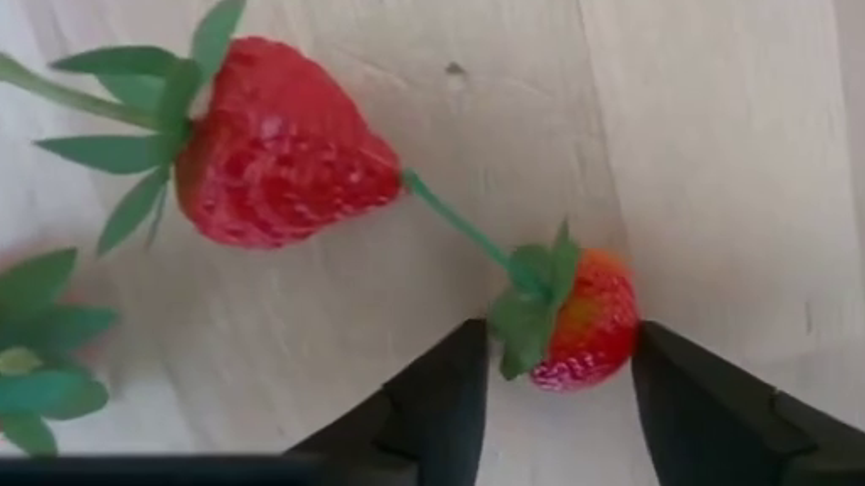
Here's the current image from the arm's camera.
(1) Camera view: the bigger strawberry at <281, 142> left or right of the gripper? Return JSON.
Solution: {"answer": "left"}
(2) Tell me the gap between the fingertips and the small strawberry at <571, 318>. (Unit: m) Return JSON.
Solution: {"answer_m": 0.013}
